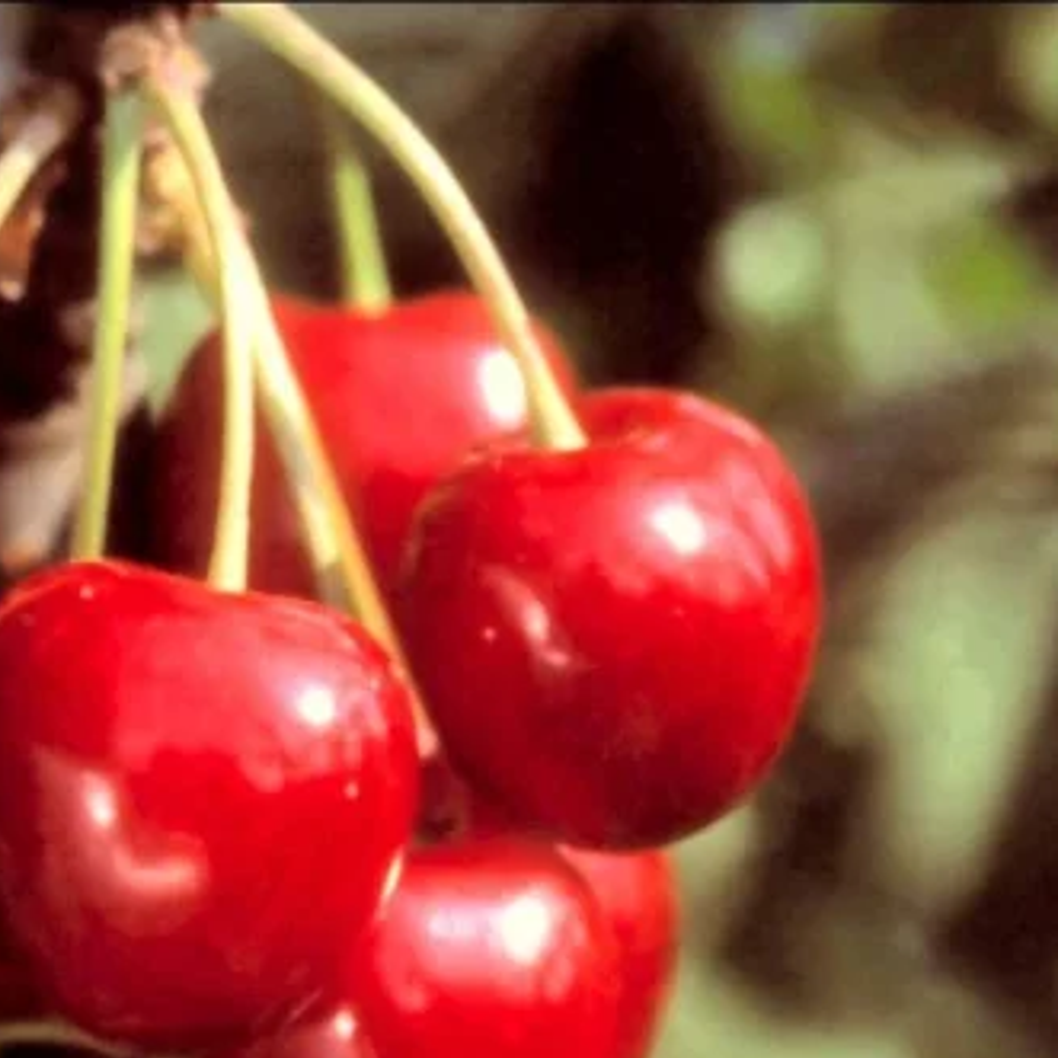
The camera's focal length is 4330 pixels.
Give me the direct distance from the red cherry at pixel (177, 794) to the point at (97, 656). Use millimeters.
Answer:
7 mm
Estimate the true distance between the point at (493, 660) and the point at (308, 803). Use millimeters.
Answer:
18 mm
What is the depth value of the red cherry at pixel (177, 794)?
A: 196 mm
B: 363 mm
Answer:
A
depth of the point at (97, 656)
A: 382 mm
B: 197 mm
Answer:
B
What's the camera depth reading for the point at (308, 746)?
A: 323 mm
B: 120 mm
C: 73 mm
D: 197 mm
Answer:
D
